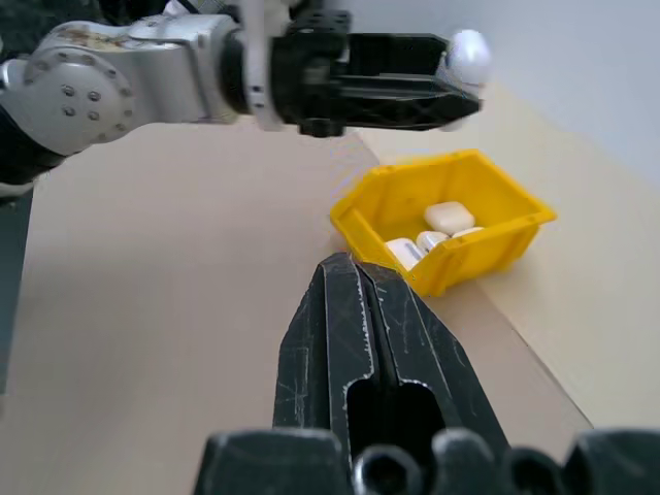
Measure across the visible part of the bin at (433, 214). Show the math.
Physical span ≈ 14.4 cm
Edge pixels: (381, 167), (493, 269)
Span in the image = √((493 − 381)² + (269 − 167)²) = 151 px
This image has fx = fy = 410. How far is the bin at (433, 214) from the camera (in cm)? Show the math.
Depth = focal length × physical span / span in the image = 410 × 14.4 / 151 = 39.1 cm
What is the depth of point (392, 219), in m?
0.42
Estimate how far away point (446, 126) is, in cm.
20.6
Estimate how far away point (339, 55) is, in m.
0.21
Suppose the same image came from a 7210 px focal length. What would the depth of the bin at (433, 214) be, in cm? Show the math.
Depth = focal length × physical span / span in the image = 7210 × 14.4 / 151 = 687.6 cm
